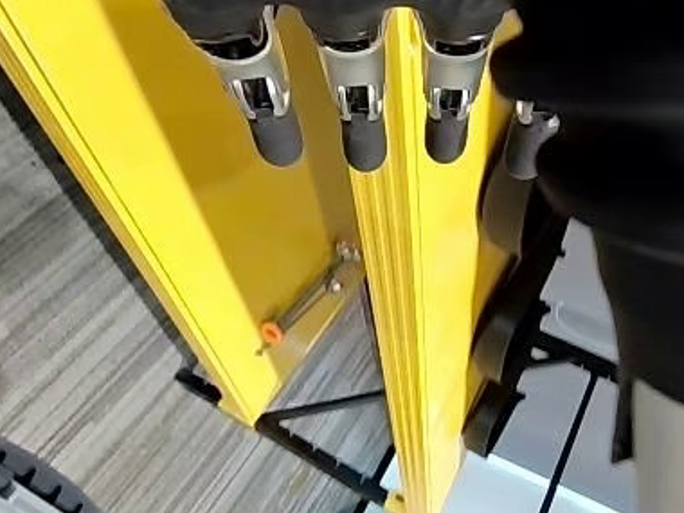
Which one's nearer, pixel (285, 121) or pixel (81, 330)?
pixel (285, 121)

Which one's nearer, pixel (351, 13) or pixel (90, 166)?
pixel (351, 13)

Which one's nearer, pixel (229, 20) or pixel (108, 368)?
pixel (229, 20)

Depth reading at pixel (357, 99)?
16.0 centimeters

